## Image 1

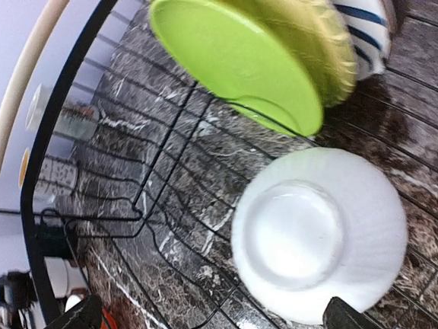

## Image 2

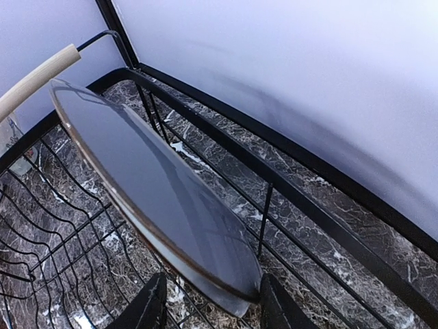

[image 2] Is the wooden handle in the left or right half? Left.
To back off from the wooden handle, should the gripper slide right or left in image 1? Right.
